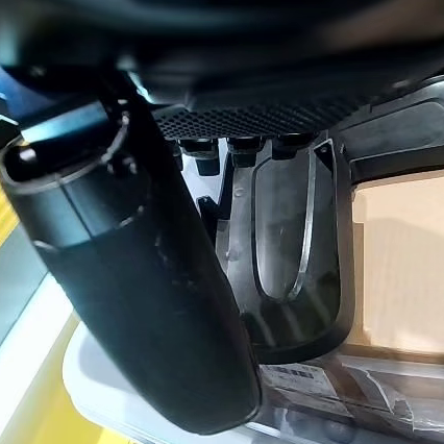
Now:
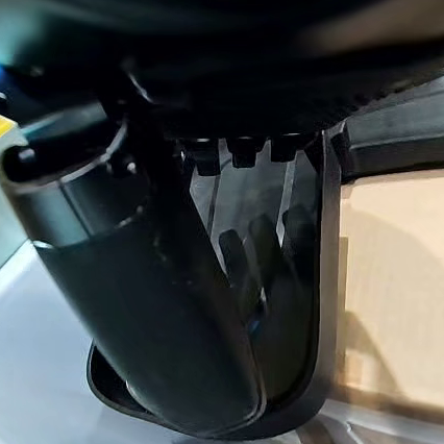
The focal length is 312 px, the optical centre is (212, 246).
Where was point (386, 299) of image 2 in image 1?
[388, 282]
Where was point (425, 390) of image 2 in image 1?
[418, 343]
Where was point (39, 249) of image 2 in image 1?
on the gripper
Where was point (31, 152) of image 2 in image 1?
on the gripper
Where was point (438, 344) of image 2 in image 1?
[426, 311]
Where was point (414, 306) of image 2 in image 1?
[408, 285]
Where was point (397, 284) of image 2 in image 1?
[395, 269]
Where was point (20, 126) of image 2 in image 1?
on the gripper
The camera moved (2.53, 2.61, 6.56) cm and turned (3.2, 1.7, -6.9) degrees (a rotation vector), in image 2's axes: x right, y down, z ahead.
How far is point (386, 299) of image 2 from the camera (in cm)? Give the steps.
Same point in image 1: (388, 282)
Lens distortion: small
Corrected for the turn = (388, 282) rotated by (-3.2, -1.7, 6.9) degrees = (371, 319)
Shift in y = 319 − 299 = 20 px
Pixels from centre = 319 − 246 = 73 px
Depth = (focal length × move down − pixels from centre × move ahead) ÷ shift = (312 × 2.61 − 73 × 6.56) ÷ 20 = (814.32 − 478.88) ÷ 20 = 335.44 ÷ 20 = 16.8 cm
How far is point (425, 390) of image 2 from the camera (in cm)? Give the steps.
Same point in image 1: (418, 343)
Lens distortion: small
Corrected for the turn = (418, 343) rotated by (-3.2, -1.7, 6.9) degrees = (395, 384)
Shift in x = 395 − 425 = -30 px
Pixels from centre = 395 − 212 = 183 px
Depth = (focal length × move right − pixels from centre × move ahead) ÷ shift = (312 × 2.53 − 183 × 6.56) ÷ (-30) = (789.36 − 1200.48) ÷ (-30) = -411.12 ÷ (-30) = 13.7 cm
